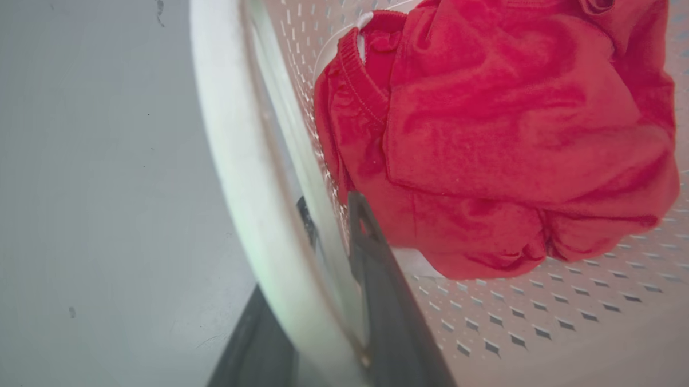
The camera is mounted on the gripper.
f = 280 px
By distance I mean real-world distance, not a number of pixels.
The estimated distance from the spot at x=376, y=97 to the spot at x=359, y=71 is 2.4 centimeters.
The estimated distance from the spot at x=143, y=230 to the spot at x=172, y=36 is 27.6 centimeters.
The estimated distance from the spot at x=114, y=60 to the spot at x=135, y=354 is 41.4 centimeters.
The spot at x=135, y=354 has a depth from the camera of 36.4 centimeters.
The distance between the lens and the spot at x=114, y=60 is 38.8 centimeters.
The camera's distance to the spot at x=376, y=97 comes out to 20.6 centimeters.
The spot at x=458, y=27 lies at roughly 19.9 centimeters from the camera.
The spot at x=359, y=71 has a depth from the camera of 20.7 centimeters.
